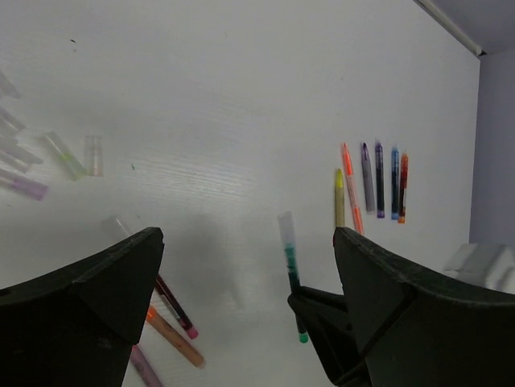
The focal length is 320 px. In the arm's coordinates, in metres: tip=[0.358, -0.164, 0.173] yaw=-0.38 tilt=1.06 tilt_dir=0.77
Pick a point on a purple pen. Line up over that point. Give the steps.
Purple pen: at (146, 372)
Going straight down, the gripper lands at: (147, 221)
Error right in the image ≈ -0.001 m
Error up in the image ≈ -0.134 m
Image right, in the arm's axes = (cos(yaw), sin(yaw)) = (cos(-0.38), sin(-0.38)) = (0.929, -0.371)
Image up, in the arm's axes = (-sin(yaw), cos(yaw)) = (0.371, 0.929)
Move = error right * image right + error up * image up = -0.001 * (0.929, -0.371) + (-0.134) * (0.371, 0.929) = (-0.051, -0.124) m
Target = tip + move = (0.358, -0.164) + (-0.051, -0.124) = (0.307, -0.288) m
Distance to move = sqrt((-0.051)^2 + (-0.124)^2) = 0.134 m
Lined up before moving (within 0.02 m)? 0.134 >= 0.02, so no
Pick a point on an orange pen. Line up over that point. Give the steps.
Orange pen: at (348, 164)
Going straight down, the gripper lands at: (147, 221)
Error right in the image ≈ 0.269 m
Error up in the image ≈ 0.069 m
Image right, in the arm's axes = (cos(yaw), sin(yaw)) = (cos(-0.38), sin(-0.38)) = (0.929, -0.371)
Image up, in the arm's axes = (-sin(yaw), cos(yaw)) = (0.371, 0.929)
Move = error right * image right + error up * image up = 0.269 * (0.929, -0.371) + 0.069 * (0.371, 0.929) = (0.276, -0.036) m
Target = tip + move = (0.358, -0.164) + (0.276, -0.036) = (0.634, -0.200) m
Distance to move = sqrt(0.276^2 + (-0.036)^2) = 0.278 m
Lined up before moving (within 0.02 m)? 0.278 >= 0.02, so no
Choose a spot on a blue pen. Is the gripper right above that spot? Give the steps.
Blue pen: at (394, 149)
Going straight down, the gripper lands at: (147, 221)
Error right in the image ≈ 0.386 m
Error up in the image ≈ 0.101 m
Image right, in the arm's axes = (cos(yaw), sin(yaw)) = (cos(-0.38), sin(-0.38)) = (0.929, -0.371)
Image up, in the arm's axes = (-sin(yaw), cos(yaw)) = (0.371, 0.929)
Move = error right * image right + error up * image up = 0.386 * (0.929, -0.371) + 0.101 * (0.371, 0.929) = (0.396, -0.049) m
Target = tip + move = (0.358, -0.164) + (0.396, -0.049) = (0.754, -0.213) m
Distance to move = sqrt(0.396^2 + (-0.049)^2) = 0.399 m
Lined up (within 0.02 m)? 0.399 >= 0.02, so no
